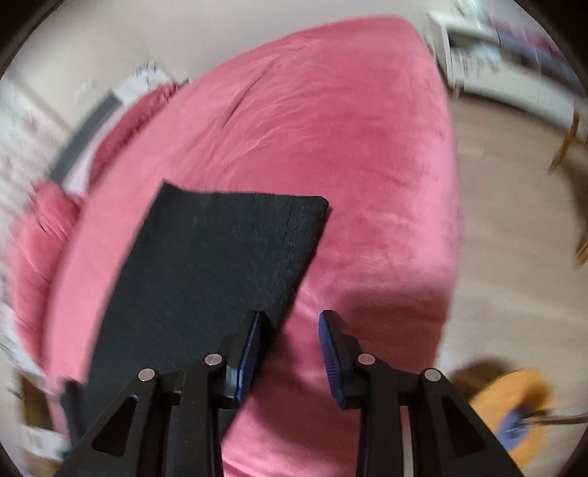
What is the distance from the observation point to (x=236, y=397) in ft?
0.209

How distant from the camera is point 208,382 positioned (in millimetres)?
66

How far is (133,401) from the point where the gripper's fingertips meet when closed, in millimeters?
96

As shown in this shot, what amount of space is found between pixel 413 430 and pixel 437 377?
22mm

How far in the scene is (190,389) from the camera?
0.061 m

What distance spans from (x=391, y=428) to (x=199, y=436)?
53mm

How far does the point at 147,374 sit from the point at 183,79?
2.293m

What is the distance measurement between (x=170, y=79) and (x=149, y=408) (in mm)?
2457

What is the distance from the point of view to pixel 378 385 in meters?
0.064

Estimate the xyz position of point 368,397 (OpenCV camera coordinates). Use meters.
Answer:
(0.026, 0.047, 0.061)

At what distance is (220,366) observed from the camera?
0.076 meters

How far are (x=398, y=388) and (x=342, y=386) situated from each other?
2.0 cm

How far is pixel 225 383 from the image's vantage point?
6.9 cm

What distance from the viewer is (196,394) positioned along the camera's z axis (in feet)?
0.193

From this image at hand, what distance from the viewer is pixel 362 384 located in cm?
6.9

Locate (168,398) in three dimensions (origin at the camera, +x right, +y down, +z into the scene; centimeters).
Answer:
(-4.5, 5.3, 6.3)

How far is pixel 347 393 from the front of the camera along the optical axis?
65 mm

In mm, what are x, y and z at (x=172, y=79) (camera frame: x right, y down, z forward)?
(-1102, -1650, 1423)
